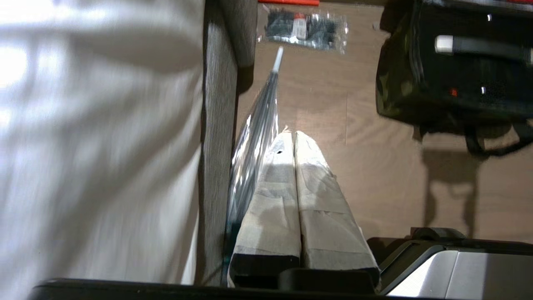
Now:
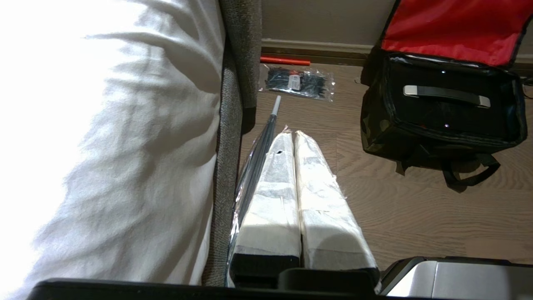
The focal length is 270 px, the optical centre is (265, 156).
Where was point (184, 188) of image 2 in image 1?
[148, 230]
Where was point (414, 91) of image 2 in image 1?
[449, 47]
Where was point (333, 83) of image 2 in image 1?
[346, 29]
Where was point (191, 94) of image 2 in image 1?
[145, 99]
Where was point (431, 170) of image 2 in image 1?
[452, 136]
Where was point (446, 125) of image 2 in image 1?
[483, 88]
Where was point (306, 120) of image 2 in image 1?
[313, 77]
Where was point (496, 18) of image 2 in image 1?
out of view
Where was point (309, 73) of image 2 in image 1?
[317, 16]
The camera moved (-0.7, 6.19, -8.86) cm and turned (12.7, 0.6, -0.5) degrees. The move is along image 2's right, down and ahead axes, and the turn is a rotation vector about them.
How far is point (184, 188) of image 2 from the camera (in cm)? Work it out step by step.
Same point in image 1: (148, 230)
Lens distortion: small
Corrected for the turn = (148, 230) rotated by (-12.7, -0.6, 0.5) degrees = (133, 299)
Disparity in y = 299 - 188 = 111 px
Pixels from centre = 299 - 156 = 143 px
Depth = (focal length × move down - pixels from centre × move ahead) / disparity = (270 × 6.19 - 143 × (-8.86)) / 111 = (1671.3 - (-1266.98)) / 111 = 2938.28 / 111 = 26.5 cm
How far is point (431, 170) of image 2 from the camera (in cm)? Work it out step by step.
Same point in image 1: (452, 136)
Lens distortion: small
Corrected for the turn = (452, 136) rotated by (-12.7, -0.6, 0.5) degrees = (449, 198)
Disparity in y = 198 - 170 = 28 px
Pixels from centre = 198 - 156 = 42 px
Depth = (focal length × move down - pixels from centre × move ahead) / disparity = (270 × 6.19 - 42 × (-8.86)) / 28 = (1671.3 - (-372.12)) / 28 = 2043.42 / 28 = 73.0 cm
